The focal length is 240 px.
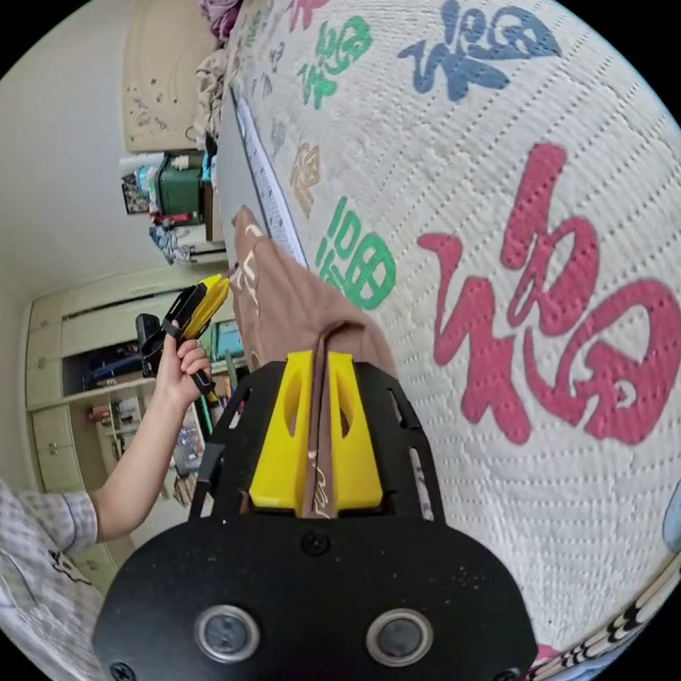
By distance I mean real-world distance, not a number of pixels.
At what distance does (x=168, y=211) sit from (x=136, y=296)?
1.480 metres

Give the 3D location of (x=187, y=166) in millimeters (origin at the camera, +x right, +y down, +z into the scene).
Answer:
(-1213, -1480, 1438)

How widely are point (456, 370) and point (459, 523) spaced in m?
0.125

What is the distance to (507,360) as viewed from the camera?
11.1cm

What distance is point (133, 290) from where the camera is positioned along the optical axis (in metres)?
2.389

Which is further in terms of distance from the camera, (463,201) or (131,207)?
(131,207)

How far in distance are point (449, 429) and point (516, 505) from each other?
0.071 metres

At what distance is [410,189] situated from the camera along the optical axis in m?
0.140

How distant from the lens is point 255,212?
43.8 centimetres

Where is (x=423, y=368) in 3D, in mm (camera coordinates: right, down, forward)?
(60, 19, 166)

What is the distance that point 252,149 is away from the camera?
412 mm

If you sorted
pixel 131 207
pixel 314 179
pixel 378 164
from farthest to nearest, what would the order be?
pixel 131 207 → pixel 314 179 → pixel 378 164

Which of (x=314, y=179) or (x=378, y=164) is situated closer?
(x=378, y=164)

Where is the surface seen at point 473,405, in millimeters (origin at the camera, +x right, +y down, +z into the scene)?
(83, 38, 133)

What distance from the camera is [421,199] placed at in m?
0.136

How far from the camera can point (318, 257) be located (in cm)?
27.2

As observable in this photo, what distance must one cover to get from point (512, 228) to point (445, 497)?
18.7 cm

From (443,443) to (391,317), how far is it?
0.104 meters

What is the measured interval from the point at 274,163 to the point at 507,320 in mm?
424

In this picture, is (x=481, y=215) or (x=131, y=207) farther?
(x=131, y=207)

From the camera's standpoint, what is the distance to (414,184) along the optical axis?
0.136 meters

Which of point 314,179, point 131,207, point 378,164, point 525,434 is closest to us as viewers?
point 525,434

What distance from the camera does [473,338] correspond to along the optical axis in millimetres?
128
